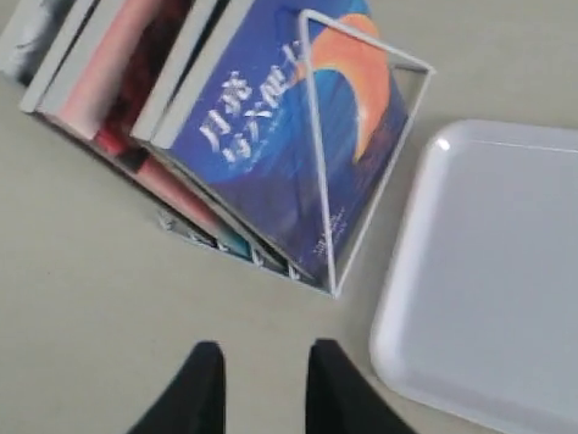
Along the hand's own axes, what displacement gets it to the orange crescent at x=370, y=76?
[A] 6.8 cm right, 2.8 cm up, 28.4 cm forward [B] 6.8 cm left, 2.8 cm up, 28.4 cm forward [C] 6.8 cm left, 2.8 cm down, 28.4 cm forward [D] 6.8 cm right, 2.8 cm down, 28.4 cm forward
A
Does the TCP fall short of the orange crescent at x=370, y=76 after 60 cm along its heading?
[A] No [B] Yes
A
